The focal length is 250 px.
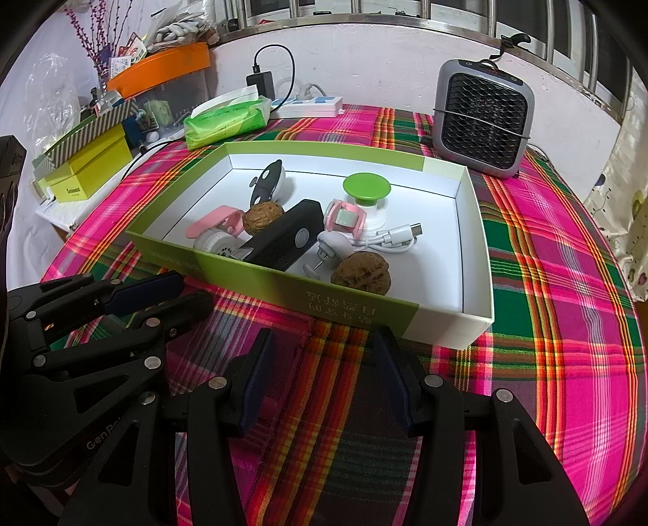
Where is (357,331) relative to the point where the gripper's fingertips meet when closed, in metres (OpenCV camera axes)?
(0.018, -0.004, 0.000)

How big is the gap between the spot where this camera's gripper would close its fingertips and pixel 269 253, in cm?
5.6

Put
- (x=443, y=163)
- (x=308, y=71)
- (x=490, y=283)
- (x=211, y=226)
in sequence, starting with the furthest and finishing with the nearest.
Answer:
(x=308, y=71) > (x=443, y=163) > (x=211, y=226) > (x=490, y=283)

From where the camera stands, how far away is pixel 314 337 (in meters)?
0.129

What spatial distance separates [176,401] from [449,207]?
22.4cm

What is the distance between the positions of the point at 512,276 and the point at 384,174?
0.450 feet

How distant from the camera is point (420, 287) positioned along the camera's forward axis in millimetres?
142

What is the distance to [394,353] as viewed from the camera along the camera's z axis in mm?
94

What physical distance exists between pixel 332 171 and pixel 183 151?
28.2cm

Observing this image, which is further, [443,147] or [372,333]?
[443,147]

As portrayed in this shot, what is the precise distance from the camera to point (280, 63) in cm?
41.7

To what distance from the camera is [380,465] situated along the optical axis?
0.280ft

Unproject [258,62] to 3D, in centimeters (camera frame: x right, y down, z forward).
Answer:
(-15.0, -49.8, 42.1)

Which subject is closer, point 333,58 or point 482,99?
point 482,99

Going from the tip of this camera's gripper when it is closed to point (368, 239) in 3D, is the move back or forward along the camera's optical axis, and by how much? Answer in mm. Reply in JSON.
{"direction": "forward", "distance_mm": 26}

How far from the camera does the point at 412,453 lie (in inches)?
3.43

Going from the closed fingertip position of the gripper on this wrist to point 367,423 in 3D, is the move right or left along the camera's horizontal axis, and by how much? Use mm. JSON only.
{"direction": "right", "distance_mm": 20}

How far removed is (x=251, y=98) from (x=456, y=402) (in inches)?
17.14

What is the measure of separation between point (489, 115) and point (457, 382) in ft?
0.861

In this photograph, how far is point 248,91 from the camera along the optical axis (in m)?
0.305

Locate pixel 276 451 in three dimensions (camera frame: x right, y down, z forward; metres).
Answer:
(-0.021, 0.083, 0.092)

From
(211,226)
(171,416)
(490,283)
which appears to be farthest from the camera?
(211,226)

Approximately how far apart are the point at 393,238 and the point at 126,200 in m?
0.337

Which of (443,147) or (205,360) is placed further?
(443,147)

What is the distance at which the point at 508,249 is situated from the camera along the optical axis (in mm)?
161

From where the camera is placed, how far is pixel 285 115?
0.378 metres

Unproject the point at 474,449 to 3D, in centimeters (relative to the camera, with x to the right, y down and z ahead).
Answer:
(7.5, 8.8, 8.2)
